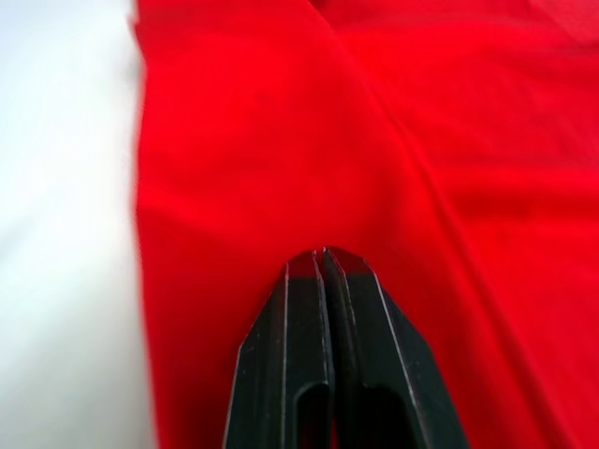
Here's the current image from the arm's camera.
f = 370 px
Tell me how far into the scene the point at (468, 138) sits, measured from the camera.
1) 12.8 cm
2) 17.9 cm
1) 12.8 cm
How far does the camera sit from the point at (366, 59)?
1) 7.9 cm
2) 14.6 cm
2) 14.6 cm
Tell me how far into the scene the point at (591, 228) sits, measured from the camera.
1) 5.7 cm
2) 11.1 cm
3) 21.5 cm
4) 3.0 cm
2) 11.1 cm
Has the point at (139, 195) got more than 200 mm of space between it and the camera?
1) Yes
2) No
2) No
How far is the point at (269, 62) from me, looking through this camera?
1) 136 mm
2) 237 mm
1) 136 mm
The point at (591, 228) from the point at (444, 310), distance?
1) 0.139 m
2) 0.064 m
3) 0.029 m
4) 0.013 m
2) 0.064 m
